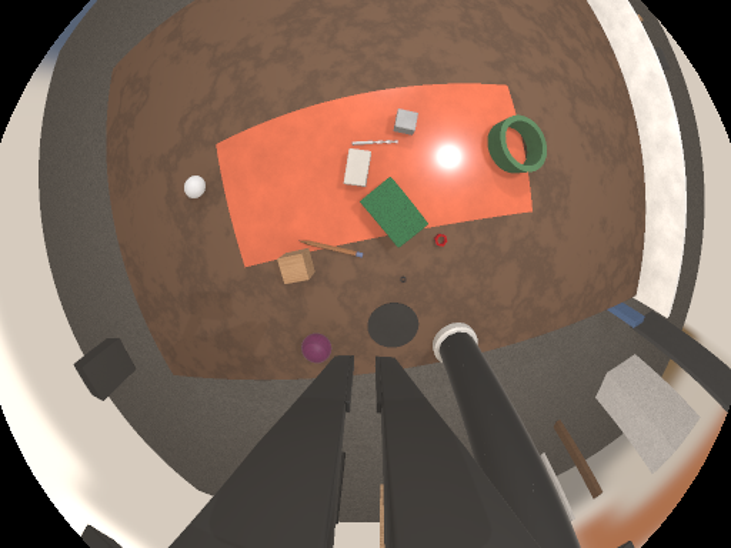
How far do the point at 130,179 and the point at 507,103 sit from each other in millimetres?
830

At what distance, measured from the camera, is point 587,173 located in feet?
1.06

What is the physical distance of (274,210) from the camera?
0.38 m

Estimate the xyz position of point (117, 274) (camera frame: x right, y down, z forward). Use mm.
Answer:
(-1916, 6, 1162)

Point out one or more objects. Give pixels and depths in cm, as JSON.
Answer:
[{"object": "ball", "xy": [316, 347], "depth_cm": 40.3}, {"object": "coaster", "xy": [393, 324], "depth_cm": 43.5}, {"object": "pencil", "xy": [331, 249], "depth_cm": 39.1}, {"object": "sponge", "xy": [394, 211], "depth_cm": 34.2}, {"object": "block", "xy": [357, 167], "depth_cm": 33.0}]

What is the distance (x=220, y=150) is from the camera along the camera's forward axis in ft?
1.14

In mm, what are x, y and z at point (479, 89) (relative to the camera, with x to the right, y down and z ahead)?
(196, -319, 299)

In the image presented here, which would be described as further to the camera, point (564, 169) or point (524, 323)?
point (524, 323)

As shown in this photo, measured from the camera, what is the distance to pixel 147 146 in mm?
333

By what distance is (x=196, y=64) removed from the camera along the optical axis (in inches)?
10.98

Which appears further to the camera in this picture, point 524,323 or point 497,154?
point 524,323

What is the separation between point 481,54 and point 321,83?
0.30 meters

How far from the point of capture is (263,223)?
38.8cm

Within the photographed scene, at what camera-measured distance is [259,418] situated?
4.859 ft

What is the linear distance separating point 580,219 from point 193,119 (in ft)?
2.68

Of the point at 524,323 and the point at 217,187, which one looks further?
the point at 524,323

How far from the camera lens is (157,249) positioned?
1.341ft

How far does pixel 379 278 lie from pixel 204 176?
38.4cm
